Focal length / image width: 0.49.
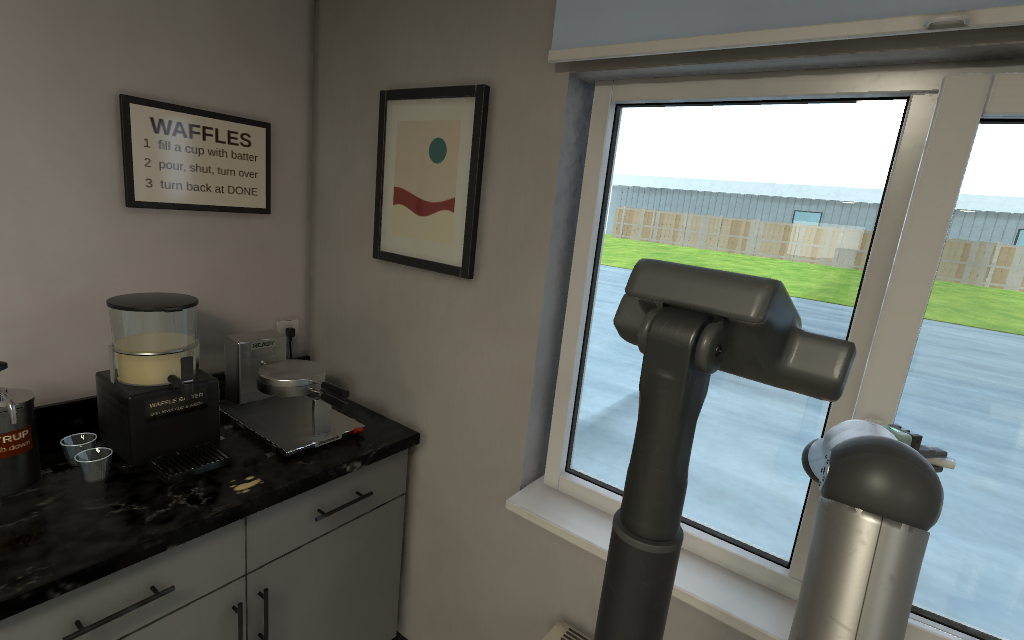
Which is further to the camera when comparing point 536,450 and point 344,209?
point 344,209

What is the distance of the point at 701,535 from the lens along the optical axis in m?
1.264

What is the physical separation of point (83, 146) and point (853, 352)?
1753 millimetres

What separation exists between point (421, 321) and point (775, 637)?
1.194 m

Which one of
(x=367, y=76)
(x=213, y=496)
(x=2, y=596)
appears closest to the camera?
(x=2, y=596)

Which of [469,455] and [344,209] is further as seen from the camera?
[344,209]

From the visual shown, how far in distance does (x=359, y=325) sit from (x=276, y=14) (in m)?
1.045

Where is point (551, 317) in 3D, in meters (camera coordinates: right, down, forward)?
(0.108, -0.007, 1.411)

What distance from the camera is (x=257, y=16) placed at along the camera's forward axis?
63.94 inches

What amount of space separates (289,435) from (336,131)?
1.021 m

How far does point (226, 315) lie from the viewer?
5.722 feet

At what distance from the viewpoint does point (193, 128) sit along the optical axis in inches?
60.41

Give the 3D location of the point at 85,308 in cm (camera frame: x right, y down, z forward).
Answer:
(-118.3, -3.2, 142.8)

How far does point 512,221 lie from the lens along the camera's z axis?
1.381 m

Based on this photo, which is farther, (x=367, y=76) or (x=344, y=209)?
(x=344, y=209)

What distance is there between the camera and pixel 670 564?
0.374m

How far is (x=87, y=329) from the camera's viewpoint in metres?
1.442

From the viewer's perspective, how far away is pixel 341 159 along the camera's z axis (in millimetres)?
1772

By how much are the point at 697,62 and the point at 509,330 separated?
0.775m

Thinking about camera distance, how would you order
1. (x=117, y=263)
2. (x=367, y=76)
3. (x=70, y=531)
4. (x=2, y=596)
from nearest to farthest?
(x=2, y=596) → (x=70, y=531) → (x=117, y=263) → (x=367, y=76)

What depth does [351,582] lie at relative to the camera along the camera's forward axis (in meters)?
1.623

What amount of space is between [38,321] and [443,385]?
1080mm

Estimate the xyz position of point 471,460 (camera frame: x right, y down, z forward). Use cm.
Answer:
(-12.4, 43.0, 157.5)
